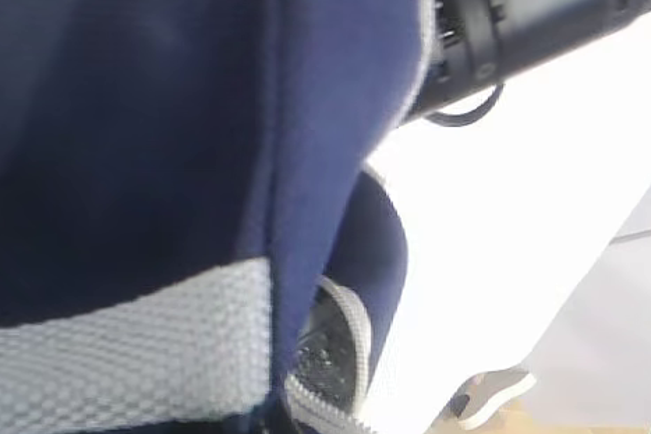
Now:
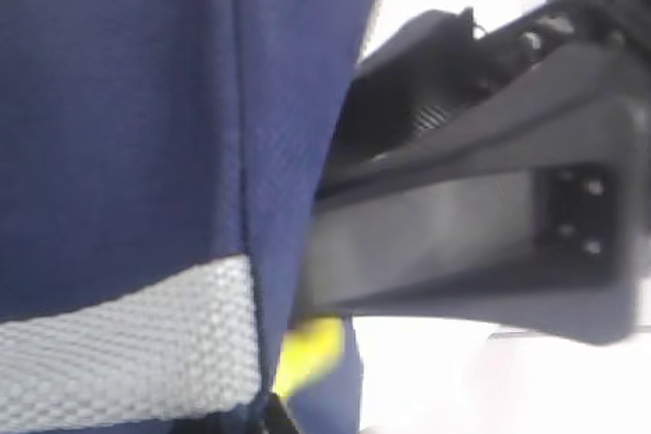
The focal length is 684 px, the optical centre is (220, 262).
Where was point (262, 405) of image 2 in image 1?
on the gripper
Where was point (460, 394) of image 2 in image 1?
[603, 312]
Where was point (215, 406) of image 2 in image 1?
moved
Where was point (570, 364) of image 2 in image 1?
out of view
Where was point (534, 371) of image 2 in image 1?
out of view
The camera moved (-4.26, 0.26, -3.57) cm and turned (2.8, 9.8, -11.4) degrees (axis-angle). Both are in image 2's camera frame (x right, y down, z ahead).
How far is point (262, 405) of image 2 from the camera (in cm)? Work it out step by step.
Same point in image 1: it moves with the camera, so can't triangulate
Depth ≈ 10.6 cm
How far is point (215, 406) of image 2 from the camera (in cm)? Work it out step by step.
Same point in image 1: it moved, so can't triangulate
Depth ≈ 10.2 cm
